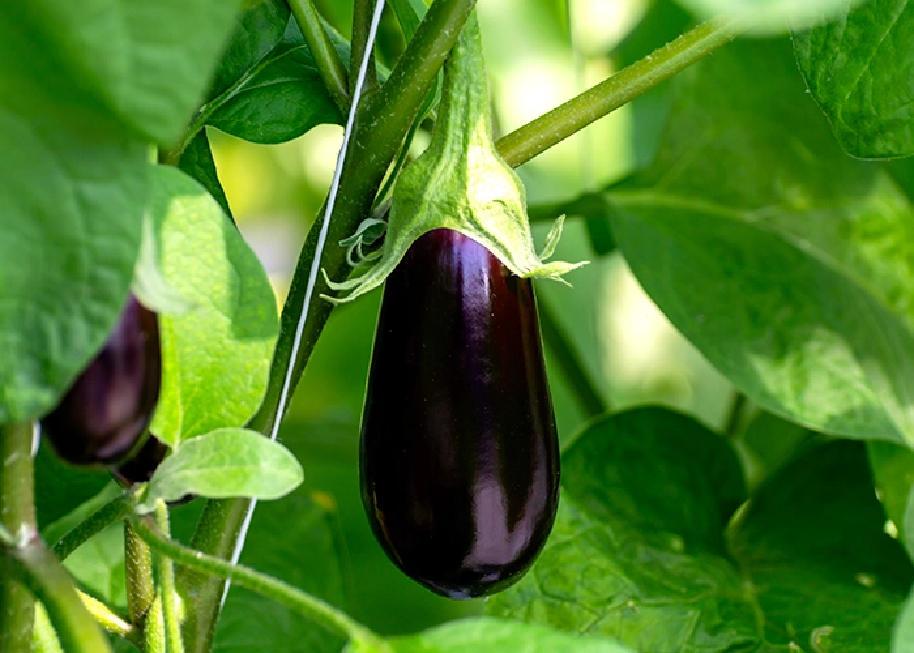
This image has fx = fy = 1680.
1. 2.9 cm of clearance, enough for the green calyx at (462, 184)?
no
